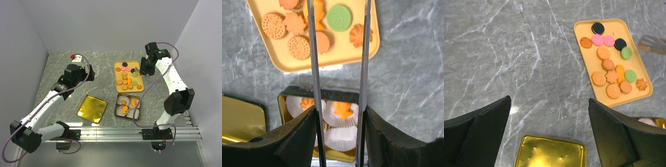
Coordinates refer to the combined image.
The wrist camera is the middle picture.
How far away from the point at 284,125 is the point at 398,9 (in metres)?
0.273

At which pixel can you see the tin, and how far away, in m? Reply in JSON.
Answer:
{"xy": [292, 91], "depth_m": 0.349}

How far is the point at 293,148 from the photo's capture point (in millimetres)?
84

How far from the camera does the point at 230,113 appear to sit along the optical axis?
47.2 centimetres

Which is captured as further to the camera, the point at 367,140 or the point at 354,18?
the point at 354,18

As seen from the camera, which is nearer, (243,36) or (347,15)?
(347,15)

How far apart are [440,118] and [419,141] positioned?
35.1 cm

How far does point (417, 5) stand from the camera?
27.1cm

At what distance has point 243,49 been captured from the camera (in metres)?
0.377

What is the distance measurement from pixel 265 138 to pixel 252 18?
0.328 meters

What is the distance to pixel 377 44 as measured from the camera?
301 millimetres

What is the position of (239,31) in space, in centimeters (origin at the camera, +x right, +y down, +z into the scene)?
(-19.0, -10.5, 36.0)

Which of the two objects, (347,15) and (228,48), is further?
(228,48)

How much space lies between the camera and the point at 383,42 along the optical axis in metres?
0.308

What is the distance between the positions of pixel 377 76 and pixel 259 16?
256 millimetres

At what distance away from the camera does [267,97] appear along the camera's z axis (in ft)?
1.388

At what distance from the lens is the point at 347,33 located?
1.025 feet

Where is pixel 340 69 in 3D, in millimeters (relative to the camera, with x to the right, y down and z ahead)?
(16, -28, 350)
